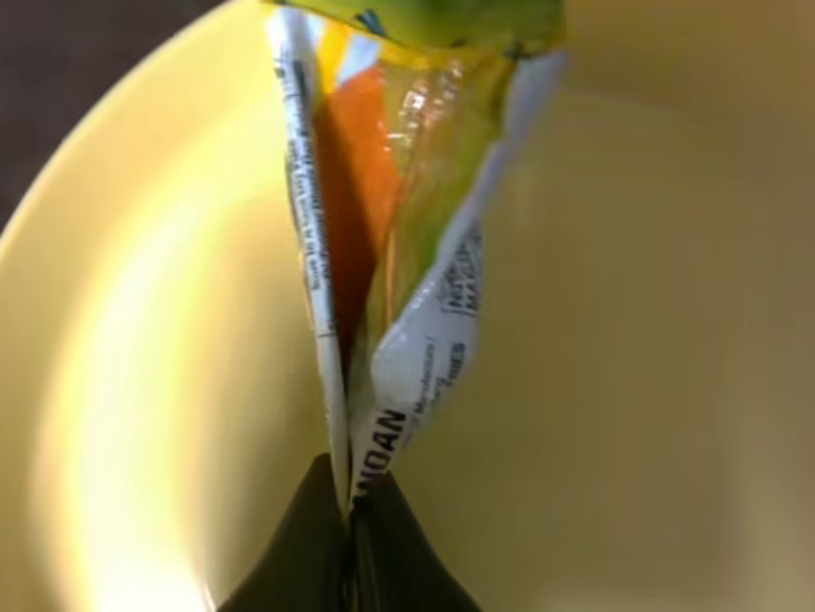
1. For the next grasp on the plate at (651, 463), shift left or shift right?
Right
